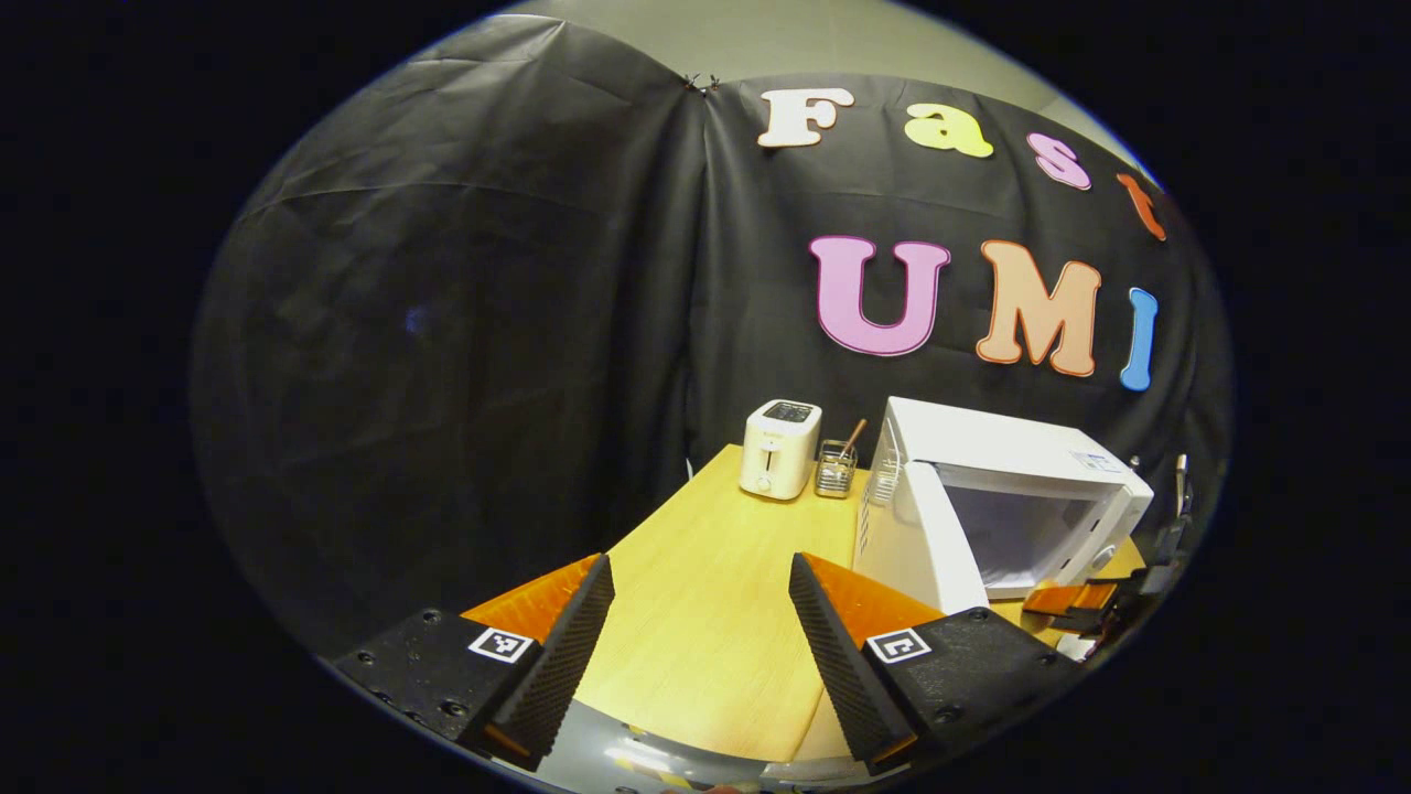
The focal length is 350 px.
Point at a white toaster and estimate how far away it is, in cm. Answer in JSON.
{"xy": [779, 448], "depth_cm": 59.2}
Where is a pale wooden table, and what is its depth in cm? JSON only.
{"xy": [706, 596], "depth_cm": 38.8}
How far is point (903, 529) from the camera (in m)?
0.243
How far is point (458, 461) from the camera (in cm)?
40.1
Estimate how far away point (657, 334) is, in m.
0.782
